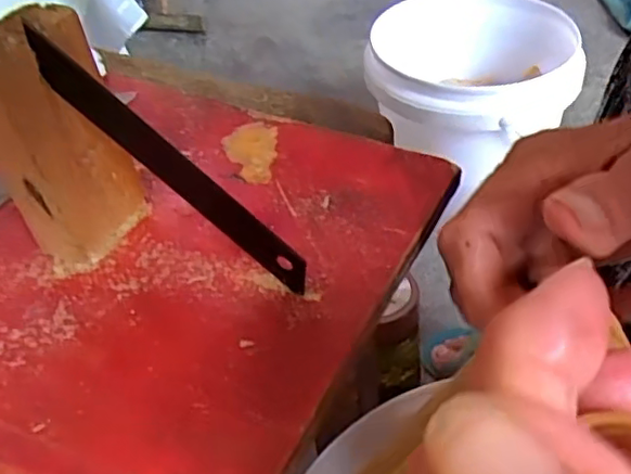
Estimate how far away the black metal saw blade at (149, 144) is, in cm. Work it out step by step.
Endpoints: (29, 45), (305, 279)
Real size ~ 10.3 cm
Apparent size = sqrt((305 - 29)**2 + (279 - 45)**2) = 362 px
Focal length ~ 670 px
Depth = focal length * real size / apparent size = 670 * 10.3 / 362 = 19.1 cm
